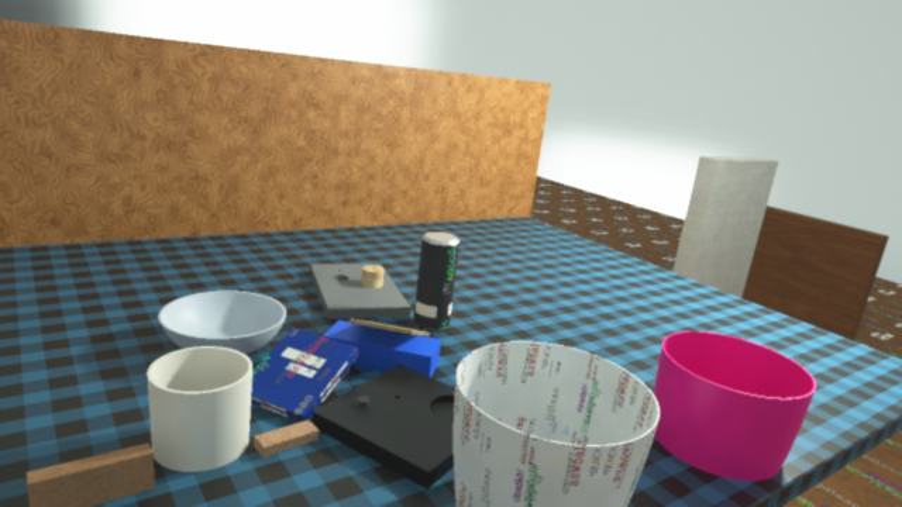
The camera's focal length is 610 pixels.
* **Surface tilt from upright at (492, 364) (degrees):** 3
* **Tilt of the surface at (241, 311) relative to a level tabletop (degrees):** 53
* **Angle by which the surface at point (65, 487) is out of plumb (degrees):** 0
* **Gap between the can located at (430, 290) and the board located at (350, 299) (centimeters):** 1.2
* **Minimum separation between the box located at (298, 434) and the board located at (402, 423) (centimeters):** 0.5
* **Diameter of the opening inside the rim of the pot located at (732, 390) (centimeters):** 14.7
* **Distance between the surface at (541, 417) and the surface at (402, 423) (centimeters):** 13.7
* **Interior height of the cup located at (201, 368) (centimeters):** 7.6
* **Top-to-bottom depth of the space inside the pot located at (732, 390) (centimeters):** 8.9
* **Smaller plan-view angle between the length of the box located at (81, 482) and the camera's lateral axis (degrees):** 36
